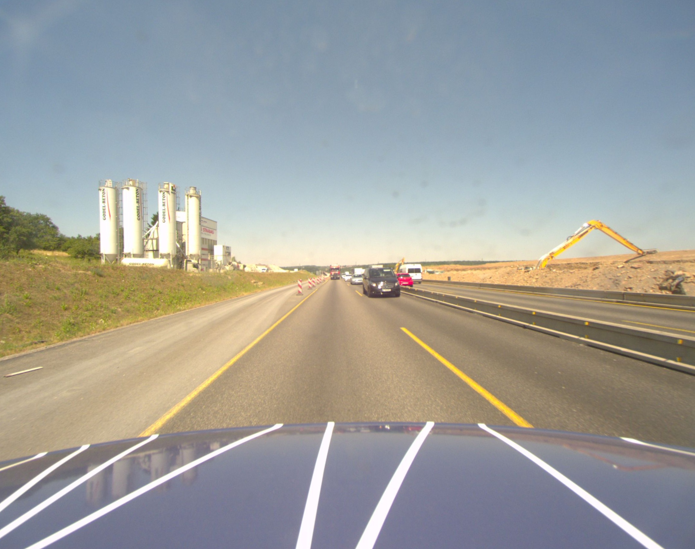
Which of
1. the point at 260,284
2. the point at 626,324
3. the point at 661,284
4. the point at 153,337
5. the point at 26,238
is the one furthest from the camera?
the point at 26,238

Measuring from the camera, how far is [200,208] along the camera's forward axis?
5711cm

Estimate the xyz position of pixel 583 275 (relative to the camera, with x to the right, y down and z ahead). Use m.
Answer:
(16.30, 0.09, 21.41)

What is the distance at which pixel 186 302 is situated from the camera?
1951cm

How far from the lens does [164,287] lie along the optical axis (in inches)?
773

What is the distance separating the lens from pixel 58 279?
12.9m

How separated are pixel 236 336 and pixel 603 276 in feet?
74.9

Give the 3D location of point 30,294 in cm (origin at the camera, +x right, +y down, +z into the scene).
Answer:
(-1254, 79, 1086)

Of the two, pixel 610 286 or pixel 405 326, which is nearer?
pixel 405 326

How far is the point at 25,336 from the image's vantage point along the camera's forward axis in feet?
28.8

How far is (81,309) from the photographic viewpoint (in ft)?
38.5

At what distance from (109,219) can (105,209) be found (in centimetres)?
187

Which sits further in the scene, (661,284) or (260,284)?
(260,284)

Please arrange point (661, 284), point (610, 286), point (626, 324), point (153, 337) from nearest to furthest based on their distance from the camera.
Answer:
point (153, 337) → point (626, 324) → point (661, 284) → point (610, 286)

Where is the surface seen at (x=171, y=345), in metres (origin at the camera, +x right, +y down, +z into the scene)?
(-4.43, 1.79, 7.07)

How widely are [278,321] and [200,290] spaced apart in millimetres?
16579

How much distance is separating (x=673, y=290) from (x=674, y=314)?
6320mm

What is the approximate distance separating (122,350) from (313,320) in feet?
18.4

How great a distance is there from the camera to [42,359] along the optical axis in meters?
6.10

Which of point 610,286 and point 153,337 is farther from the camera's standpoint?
point 610,286

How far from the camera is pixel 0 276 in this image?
10850mm

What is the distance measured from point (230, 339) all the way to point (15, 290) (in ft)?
33.4

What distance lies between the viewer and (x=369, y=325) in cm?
924
